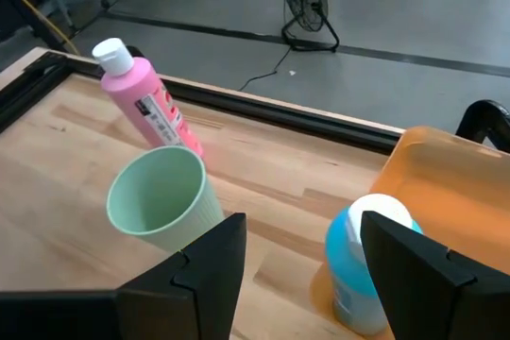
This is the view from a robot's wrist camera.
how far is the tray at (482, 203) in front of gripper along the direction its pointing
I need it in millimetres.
169 mm.
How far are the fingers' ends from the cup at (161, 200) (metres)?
0.220 m.
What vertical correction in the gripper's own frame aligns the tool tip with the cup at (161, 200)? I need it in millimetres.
Down 74 mm.
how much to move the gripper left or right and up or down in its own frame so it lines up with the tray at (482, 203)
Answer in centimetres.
Right 18.5 cm; down 7.9 cm.
